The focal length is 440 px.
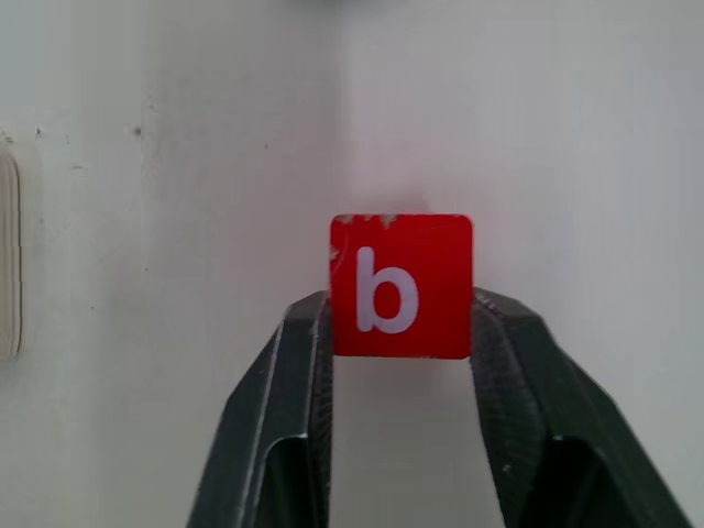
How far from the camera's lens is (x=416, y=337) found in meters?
0.093

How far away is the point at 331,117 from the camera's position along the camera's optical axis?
114 mm

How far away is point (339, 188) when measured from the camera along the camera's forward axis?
11.5 centimetres

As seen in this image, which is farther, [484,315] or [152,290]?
[152,290]

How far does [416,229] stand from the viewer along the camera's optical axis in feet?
0.307

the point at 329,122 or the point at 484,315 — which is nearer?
the point at 484,315

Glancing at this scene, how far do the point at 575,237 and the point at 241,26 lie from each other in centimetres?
10.4

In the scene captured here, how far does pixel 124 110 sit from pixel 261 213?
4.7cm

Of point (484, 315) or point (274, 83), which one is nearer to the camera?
point (484, 315)

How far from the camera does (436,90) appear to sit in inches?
4.44

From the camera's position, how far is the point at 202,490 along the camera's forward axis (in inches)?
2.17

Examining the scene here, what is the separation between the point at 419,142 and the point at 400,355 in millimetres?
56

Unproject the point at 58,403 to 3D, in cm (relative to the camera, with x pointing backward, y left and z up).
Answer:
(-11.9, 8.1, -3.9)

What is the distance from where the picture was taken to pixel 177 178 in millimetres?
117

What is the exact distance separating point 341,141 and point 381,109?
13 millimetres

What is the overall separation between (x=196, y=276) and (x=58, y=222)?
4.1cm

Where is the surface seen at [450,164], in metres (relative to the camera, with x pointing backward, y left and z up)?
(-0.113, -0.027, 0.026)

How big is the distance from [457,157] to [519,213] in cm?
2.2

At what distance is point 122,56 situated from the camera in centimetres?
11.6

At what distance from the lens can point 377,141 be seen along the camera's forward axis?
0.114 metres

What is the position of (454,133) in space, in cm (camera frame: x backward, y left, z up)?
(-11.3, -2.8, 3.4)
